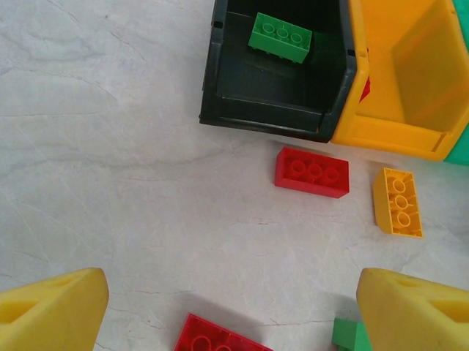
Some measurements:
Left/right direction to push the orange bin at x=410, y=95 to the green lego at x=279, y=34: left.
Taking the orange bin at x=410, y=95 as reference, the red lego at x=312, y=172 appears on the left side in the photo.
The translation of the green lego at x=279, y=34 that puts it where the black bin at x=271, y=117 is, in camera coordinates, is 1.8 centimetres left, 10.4 centimetres down and 6.2 centimetres back.
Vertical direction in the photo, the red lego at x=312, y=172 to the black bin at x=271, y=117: up.
